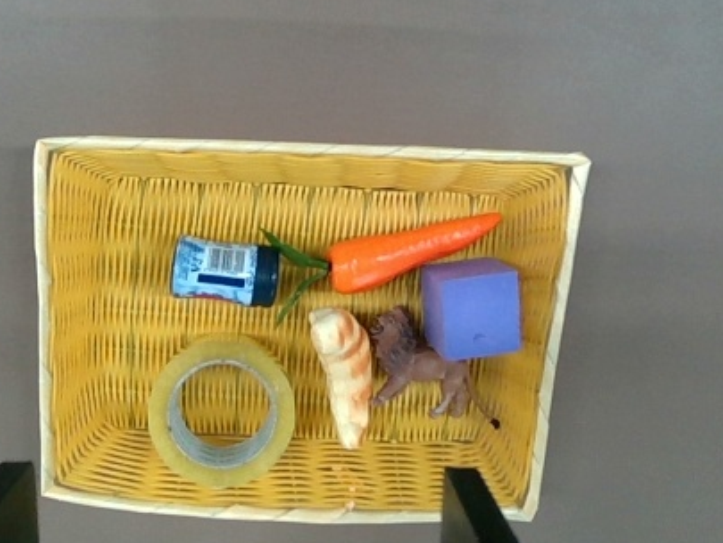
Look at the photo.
Which way, right or left, should a helper shove the tape, as seen by the camera, so the gap between it and the gripper shrinks? -> right
One statement says the yellow basket at (115, 200) is right of the image centre; another says it is left. Which should be rejected, the second or the first? -> the first
After mirroring the image left-to-right, on which side of the gripper, left or right, would the tape sit? -> right
Does dragging the yellow basket at (115, 200) leftward take it away from the middle of the image? -> yes
